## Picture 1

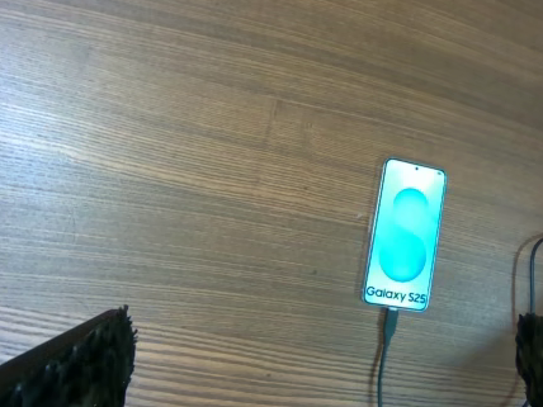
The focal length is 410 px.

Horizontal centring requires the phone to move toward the left.
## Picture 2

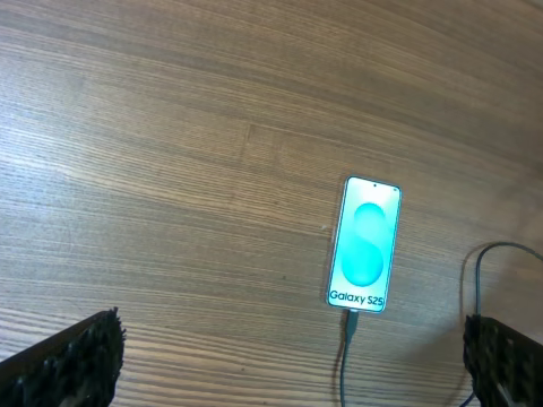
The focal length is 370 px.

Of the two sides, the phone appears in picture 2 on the right.
